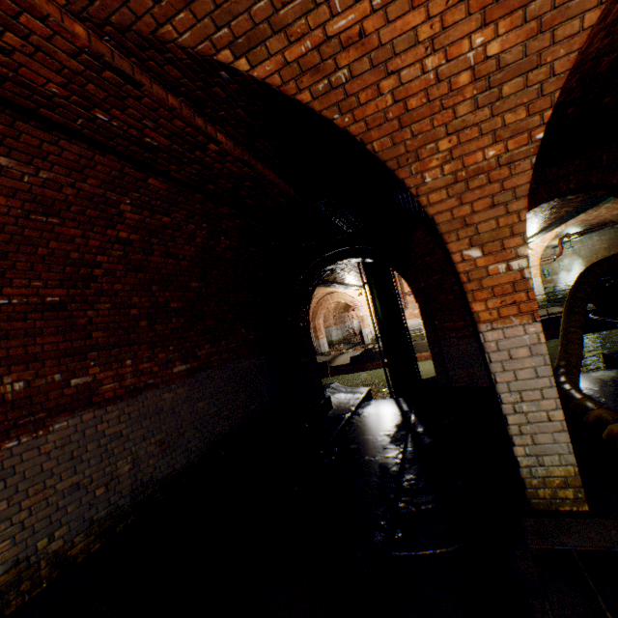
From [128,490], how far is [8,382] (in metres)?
2.02

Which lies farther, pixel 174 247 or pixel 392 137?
pixel 174 247

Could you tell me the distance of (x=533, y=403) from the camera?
2617 millimetres

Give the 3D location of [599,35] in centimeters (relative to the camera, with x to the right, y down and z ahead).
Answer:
(252, -238, 268)

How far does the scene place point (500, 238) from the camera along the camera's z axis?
260 centimetres

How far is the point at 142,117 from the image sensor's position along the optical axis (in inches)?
104

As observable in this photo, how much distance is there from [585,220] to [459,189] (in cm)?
2090

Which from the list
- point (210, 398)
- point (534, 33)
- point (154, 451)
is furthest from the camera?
point (210, 398)

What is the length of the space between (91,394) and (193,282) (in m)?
2.36

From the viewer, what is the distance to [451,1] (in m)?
1.93

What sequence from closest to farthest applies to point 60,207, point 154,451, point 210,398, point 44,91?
point 44,91
point 60,207
point 154,451
point 210,398

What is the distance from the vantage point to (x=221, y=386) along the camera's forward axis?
624cm

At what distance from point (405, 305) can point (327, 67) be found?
2081 cm

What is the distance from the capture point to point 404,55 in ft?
7.04

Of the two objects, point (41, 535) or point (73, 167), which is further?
point (41, 535)

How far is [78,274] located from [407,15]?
13.6 ft

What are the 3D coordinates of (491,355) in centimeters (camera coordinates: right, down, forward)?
(160, 41, 271)

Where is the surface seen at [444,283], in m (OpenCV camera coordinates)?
(3.18, -0.60, 7.25)

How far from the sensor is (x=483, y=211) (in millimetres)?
2596

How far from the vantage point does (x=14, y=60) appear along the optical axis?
6.40 ft

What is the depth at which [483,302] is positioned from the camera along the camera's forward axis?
2.71m

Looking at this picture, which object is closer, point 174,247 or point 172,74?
point 172,74

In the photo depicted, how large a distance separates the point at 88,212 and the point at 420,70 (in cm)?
357
